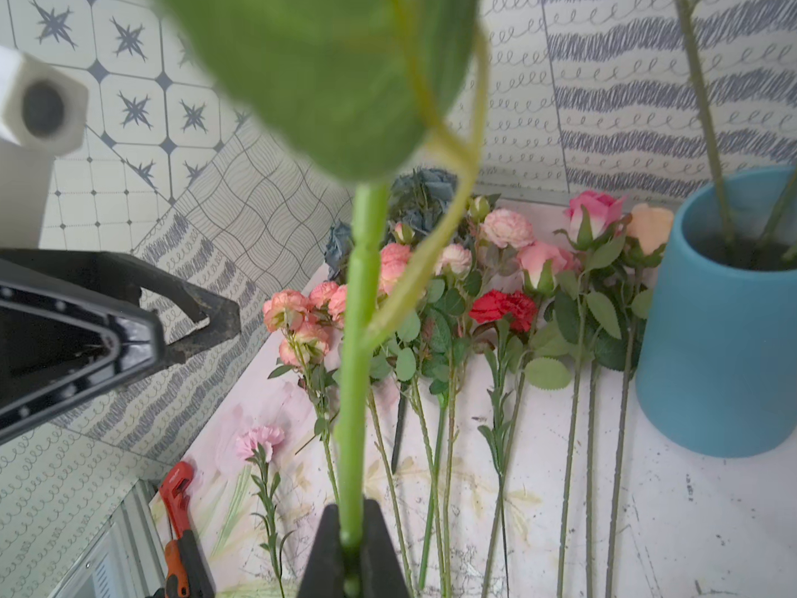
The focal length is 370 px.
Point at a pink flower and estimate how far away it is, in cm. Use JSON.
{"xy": [504, 229], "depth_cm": 43.9}
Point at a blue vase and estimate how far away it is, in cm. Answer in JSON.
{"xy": [742, 338], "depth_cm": 19.9}
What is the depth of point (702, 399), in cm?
25.2
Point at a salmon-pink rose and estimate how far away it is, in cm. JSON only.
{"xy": [285, 310], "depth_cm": 56.0}
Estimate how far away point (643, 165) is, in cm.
43.5
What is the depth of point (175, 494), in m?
0.596
